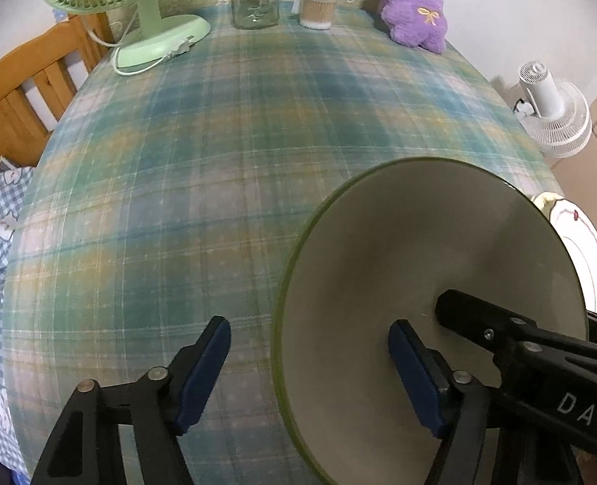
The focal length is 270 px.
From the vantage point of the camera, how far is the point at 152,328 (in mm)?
145

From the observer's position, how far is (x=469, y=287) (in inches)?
4.42

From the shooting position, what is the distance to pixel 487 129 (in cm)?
26.6

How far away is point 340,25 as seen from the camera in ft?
1.143

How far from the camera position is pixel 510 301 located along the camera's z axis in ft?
0.335

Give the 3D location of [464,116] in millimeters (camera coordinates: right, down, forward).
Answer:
(213, -166, 269)

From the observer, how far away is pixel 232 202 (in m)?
0.185

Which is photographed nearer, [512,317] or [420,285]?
[512,317]

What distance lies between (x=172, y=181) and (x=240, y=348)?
0.134 meters

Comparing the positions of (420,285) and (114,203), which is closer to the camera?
(420,285)

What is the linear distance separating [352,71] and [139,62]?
293 millimetres

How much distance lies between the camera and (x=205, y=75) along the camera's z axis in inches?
9.85

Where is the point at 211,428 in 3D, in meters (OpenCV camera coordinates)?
(-0.053, 0.109, 0.124)

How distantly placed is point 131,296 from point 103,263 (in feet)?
0.124

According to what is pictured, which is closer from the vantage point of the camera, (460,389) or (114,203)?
(460,389)

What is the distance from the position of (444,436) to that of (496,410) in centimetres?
2.1

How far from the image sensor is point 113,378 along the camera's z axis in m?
0.127
